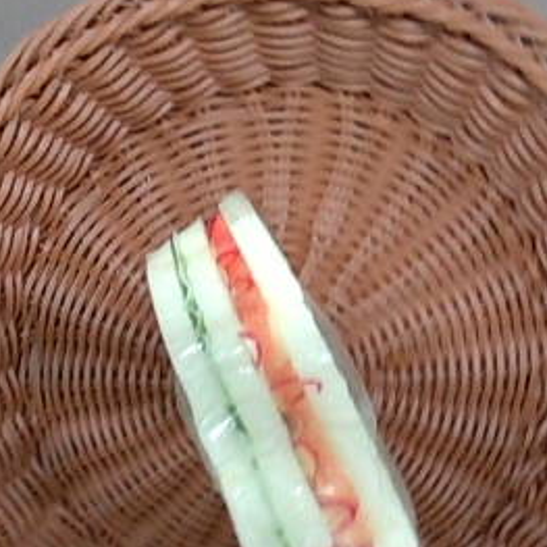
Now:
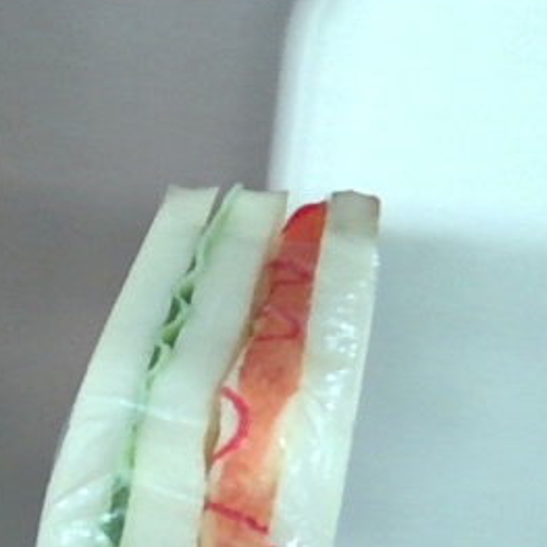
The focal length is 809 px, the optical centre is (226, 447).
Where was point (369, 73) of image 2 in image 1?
out of view
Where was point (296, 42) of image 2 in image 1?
out of view
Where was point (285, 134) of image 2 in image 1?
out of view
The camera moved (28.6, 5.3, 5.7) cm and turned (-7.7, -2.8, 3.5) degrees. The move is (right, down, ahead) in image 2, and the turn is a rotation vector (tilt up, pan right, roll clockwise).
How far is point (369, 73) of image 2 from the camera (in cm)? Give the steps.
In image 1: out of view, so can't triangulate
Depth ≈ 25.0 cm
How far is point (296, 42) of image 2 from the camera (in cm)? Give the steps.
In image 1: out of view, so can't triangulate
Depth ≈ 25.0 cm
